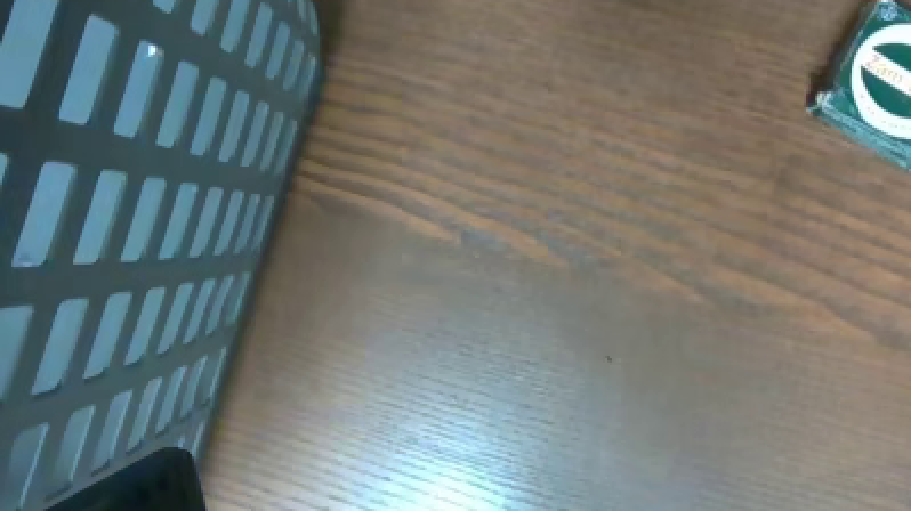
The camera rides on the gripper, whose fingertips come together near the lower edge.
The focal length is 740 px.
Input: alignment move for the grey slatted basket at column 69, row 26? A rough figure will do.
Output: 0.11 m to the left and 0.04 m up to line up with the grey slatted basket.
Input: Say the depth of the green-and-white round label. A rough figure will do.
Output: Roughly 0.36 m.
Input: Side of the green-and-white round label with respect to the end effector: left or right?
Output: Easy: right.
